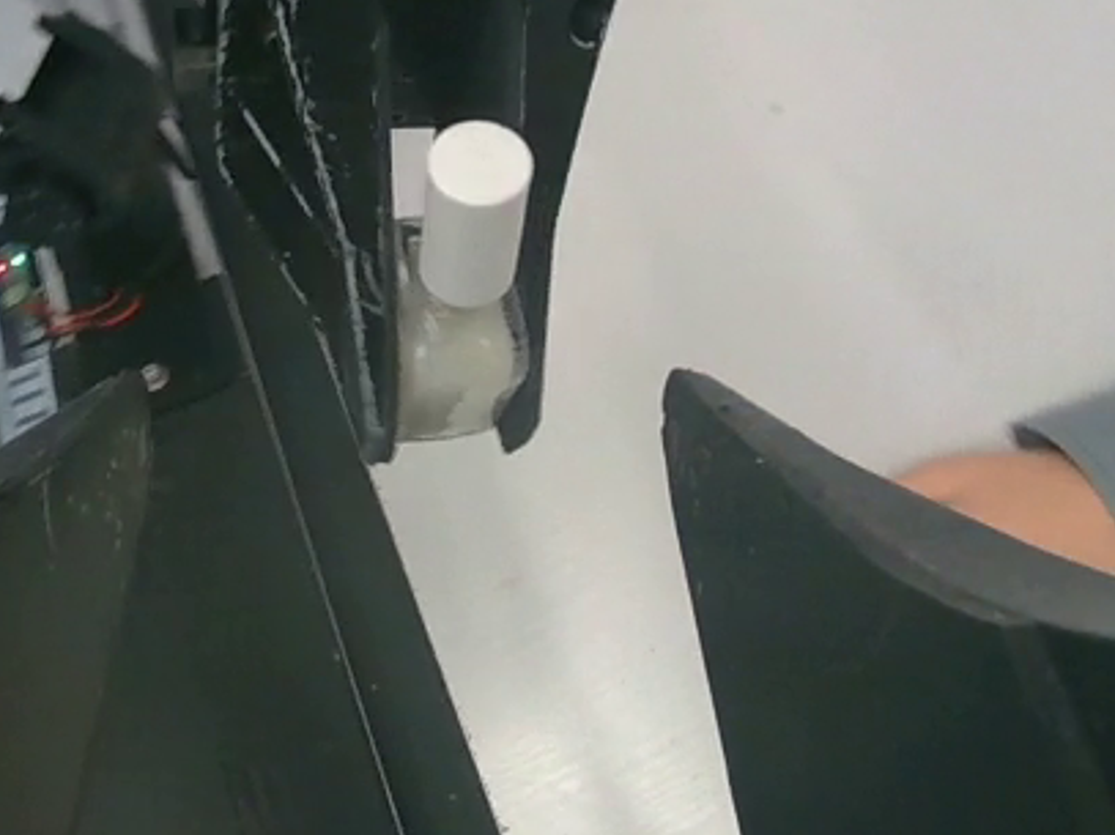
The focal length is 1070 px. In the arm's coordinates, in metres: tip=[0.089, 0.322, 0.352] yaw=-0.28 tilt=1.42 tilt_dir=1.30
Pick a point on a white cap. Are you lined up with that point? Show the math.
White cap: at (478, 162)
Where the gripper would land if lowered vertically: (499, 739)
Error right in the image ≈ 0.011 m
Error up in the image ≈ 0.032 m
Image right, in the arm's axes = (cos(yaw), sin(yaw)) = (cos(-0.28), sin(-0.28)) = (0.961, -0.276)
Image up, in the arm's axes = (-sin(yaw), cos(yaw)) = (0.276, 0.961)
Move = error right × image right + error up × image up = 0.011 × (0.961, -0.276) + 0.032 × (0.276, 0.961) = (0.019, 0.028) m
Target = tip + move = (0.089, 0.322) + (0.019, 0.028) = (0.108, 0.350) m
Length of the move = √(0.019² + 0.028²) = 0.034 m
Lined up (within 0.02 m)? 0.034 ≥ 0.02, so no
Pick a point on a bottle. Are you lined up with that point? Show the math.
Bottle: at (464, 343)
Where the gripper would land if lowered vertically: (499, 739)
Error right in the image ≈ 0.007 m (measured parallel to the ground, though from here the point appears left of the landing spot)
Error up in the image ≈ 0.022 m
Image right, in the arm's axes = (cos(yaw), sin(yaw)) = (cos(-0.28), sin(-0.28)) = (0.961, -0.276)
Image up, in the arm's axes = (-sin(yaw), cos(yaw)) = (0.276, 0.961)
Move = error right × image right + error up × image up = 0.007 × (0.961, -0.276) + 0.022 × (0.276, 0.961) = (0.013, 0.019) m
Target = tip + move = (0.089, 0.322) + (0.013, 0.019) = (0.102, 0.341) m
Length of the move = √(0.013² + 0.019²) = 0.023 m
Lined up (within 0.02 m)? 0.023 ≥ 0.02, so no
